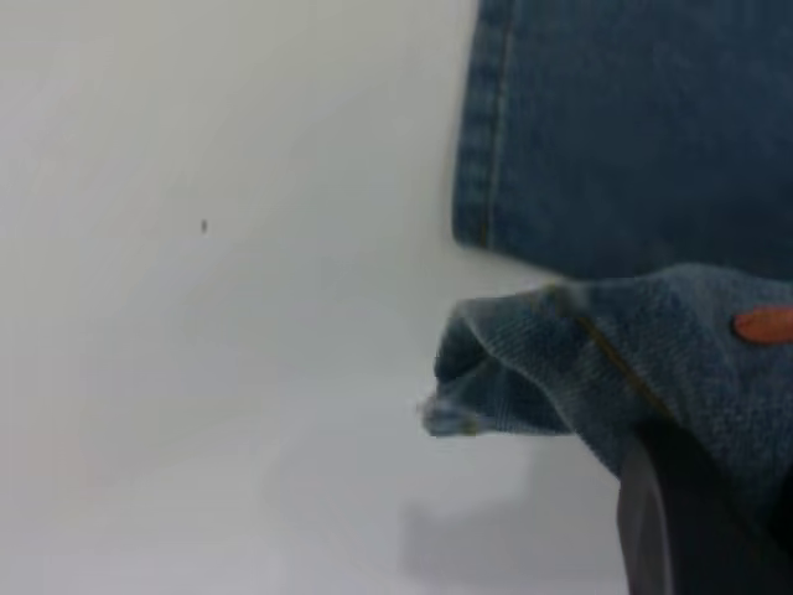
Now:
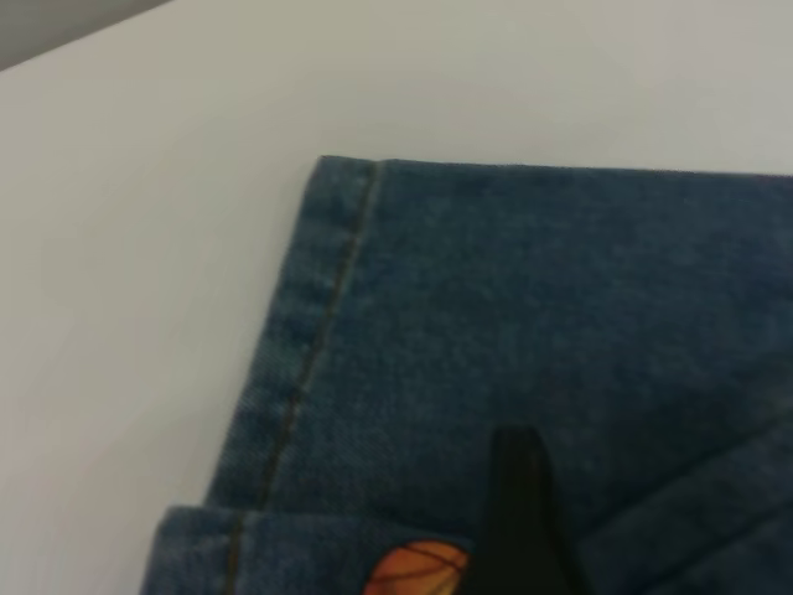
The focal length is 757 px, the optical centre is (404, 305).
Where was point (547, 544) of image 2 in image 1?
on the gripper
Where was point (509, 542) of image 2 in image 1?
on the gripper
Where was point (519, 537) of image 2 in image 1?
on the gripper
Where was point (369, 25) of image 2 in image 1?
out of view
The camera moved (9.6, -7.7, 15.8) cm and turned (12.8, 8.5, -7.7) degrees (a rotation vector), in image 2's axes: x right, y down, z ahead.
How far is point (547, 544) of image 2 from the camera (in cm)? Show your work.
In image 1: it moves with the camera, so can't triangulate
Estimated depth ≈ 9.1 cm
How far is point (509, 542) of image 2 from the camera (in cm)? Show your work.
In image 1: it moves with the camera, so can't triangulate
Estimated depth ≈ 9.1 cm
